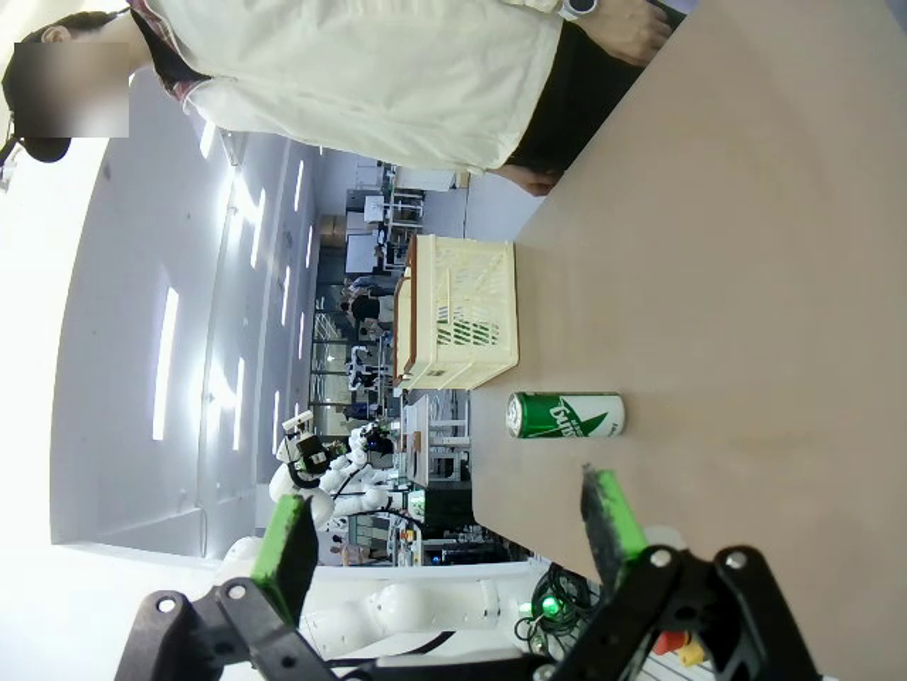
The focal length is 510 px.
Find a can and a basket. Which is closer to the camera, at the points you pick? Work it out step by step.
Can: pixel (536, 414), depth ≈ 55.7 cm
Basket: pixel (455, 305), depth ≈ 95.0 cm
Depths: 55.7 < 95.0
Closer: can
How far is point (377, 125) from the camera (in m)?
0.672
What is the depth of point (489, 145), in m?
0.720
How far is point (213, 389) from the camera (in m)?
3.731
